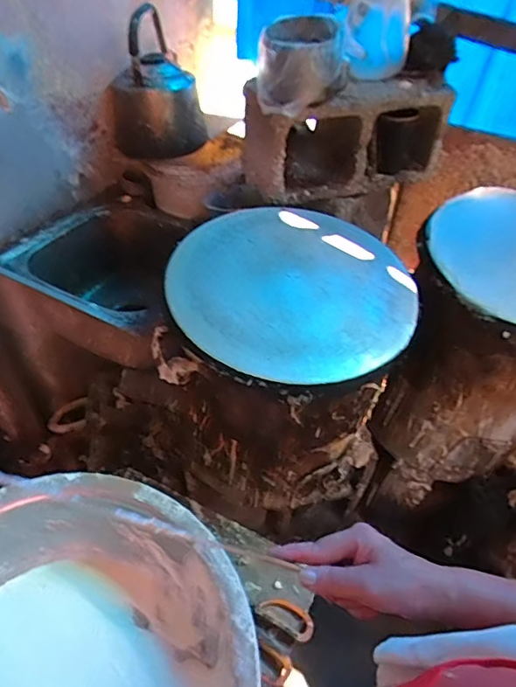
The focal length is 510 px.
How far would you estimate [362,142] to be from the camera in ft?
3.309

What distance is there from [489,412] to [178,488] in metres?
0.655

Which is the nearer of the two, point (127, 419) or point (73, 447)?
point (127, 419)

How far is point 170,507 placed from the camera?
2.404 ft

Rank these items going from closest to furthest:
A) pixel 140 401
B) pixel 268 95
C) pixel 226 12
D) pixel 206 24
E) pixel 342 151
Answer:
pixel 268 95 → pixel 342 151 → pixel 140 401 → pixel 206 24 → pixel 226 12

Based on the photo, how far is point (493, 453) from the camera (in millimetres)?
1069

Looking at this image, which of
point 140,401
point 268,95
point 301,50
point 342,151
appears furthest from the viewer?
point 140,401

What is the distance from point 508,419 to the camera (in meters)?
1.000

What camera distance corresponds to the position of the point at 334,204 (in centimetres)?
106.5

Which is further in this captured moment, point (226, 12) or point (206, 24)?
point (226, 12)

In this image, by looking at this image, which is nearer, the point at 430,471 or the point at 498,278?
the point at 498,278

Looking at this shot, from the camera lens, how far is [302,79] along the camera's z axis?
85.9 centimetres

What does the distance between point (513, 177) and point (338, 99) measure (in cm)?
56.1

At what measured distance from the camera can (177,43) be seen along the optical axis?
1258mm

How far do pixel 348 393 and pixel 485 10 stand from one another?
0.945 metres

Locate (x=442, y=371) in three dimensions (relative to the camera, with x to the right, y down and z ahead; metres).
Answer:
(0.350, 0.054, 0.971)

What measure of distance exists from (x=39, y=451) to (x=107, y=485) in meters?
0.759

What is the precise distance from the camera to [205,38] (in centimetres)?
129.4

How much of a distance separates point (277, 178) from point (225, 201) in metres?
0.260

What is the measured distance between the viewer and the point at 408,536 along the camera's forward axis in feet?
4.218

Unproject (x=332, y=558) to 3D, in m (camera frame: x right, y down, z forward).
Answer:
(0.064, 0.183, 0.437)

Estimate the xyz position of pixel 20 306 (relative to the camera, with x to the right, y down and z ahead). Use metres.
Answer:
(-0.555, -0.087, 1.199)

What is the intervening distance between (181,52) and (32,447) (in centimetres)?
110.9
